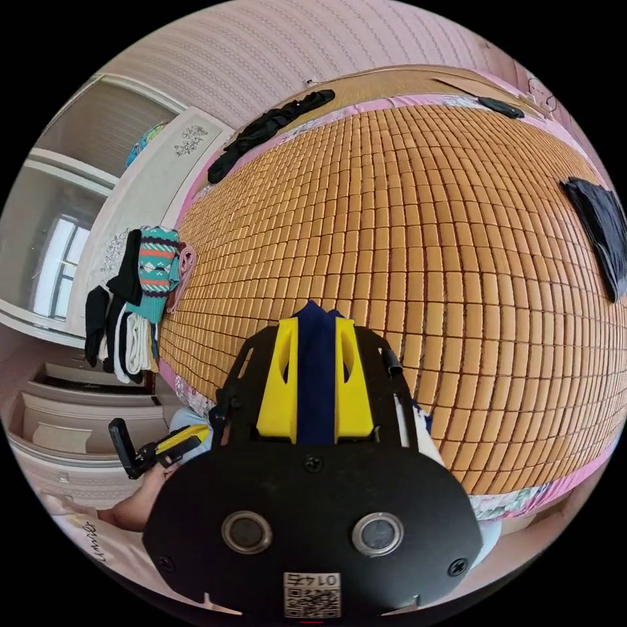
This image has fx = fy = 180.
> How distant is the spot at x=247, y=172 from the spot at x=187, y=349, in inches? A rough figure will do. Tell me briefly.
Roughly 24 in in a straight line.
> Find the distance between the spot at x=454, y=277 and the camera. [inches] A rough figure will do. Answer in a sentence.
The depth is 7 in.
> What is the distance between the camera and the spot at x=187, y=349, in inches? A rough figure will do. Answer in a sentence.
I'd say 17 in.
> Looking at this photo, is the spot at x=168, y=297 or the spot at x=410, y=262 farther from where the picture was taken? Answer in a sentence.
The farther one is the spot at x=168, y=297.
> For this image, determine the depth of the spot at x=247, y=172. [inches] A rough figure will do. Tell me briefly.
Roughly 19 in from the viewpoint.
